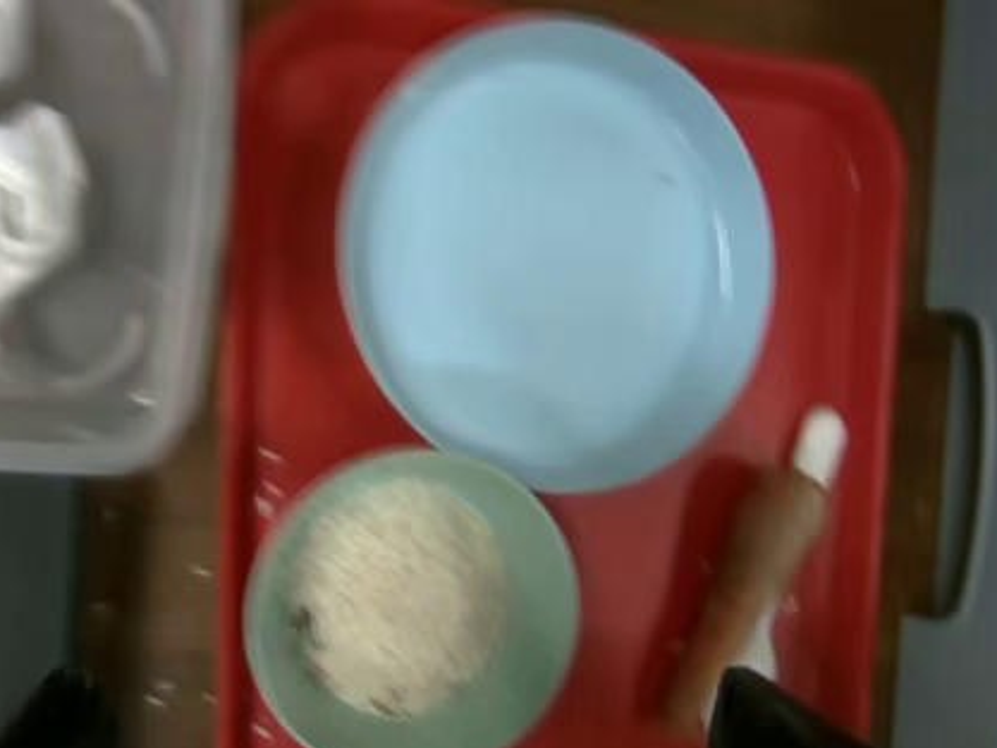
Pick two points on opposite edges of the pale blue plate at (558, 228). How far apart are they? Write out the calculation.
True size ≈ 18.5 cm
Edge pixels: (354, 165), (762, 338)
Size in pixels = √((762 - 354)² + (338 - 165)²) = 443 px
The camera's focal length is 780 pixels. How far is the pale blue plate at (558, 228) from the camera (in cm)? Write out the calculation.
Distance from the camera = focal length × true size / size in pixels = 780 × 18.5 / 443 = 32.6 cm
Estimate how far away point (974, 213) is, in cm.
35.3
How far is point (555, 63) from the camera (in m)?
0.31
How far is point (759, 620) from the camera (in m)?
0.33
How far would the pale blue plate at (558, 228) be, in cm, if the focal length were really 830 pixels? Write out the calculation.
Distance from the camera = focal length × true size / size in pixels = 830 × 18.5 / 443 = 34.7 cm
